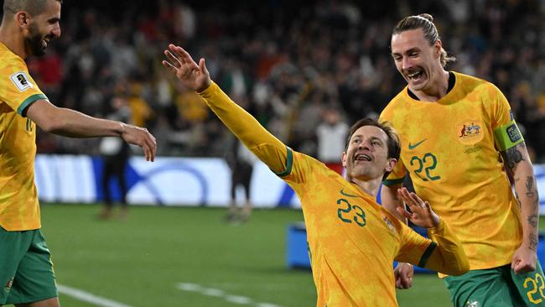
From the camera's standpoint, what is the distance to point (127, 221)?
38750 millimetres

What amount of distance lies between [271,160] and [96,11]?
1876 inches

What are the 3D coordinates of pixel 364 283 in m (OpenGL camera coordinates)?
(0.44, -0.62, -10.66)

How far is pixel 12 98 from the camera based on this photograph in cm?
1085

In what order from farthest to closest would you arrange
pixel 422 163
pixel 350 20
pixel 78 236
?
pixel 350 20
pixel 78 236
pixel 422 163

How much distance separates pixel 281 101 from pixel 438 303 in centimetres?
2786

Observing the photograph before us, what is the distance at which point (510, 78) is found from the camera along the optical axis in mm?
53312

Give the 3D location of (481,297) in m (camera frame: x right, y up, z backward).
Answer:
(1.13, -0.78, -12.02)

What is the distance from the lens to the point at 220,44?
5591cm

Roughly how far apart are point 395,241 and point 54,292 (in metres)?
2.22

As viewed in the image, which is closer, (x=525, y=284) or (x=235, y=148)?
(x=525, y=284)

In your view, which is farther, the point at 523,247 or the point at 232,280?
the point at 232,280

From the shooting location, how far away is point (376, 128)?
11422 mm

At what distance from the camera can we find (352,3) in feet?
208

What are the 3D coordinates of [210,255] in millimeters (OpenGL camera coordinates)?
(-806, -1332, -29094)

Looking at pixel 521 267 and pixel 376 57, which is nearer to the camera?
pixel 521 267

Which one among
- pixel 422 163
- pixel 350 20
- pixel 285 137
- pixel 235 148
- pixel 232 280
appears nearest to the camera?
pixel 422 163

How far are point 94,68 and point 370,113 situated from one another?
8.14 meters

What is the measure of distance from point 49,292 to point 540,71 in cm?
4250

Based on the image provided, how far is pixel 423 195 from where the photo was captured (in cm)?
1258

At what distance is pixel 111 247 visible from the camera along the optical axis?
1206 inches

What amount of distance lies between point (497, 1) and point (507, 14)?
78 centimetres

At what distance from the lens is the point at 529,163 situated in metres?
12.3
